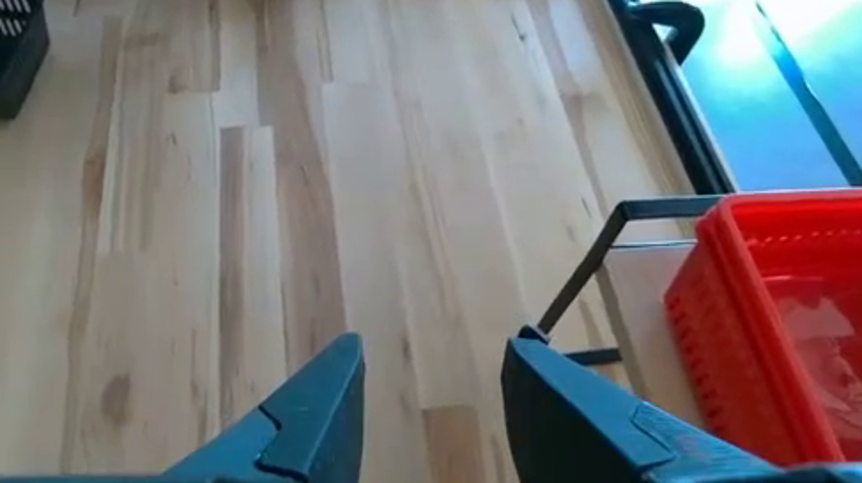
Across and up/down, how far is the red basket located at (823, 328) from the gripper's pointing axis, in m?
Shift 0.200 metres right and 0.071 metres down.
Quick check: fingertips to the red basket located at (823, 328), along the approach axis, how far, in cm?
Something like 14.7 centimetres.
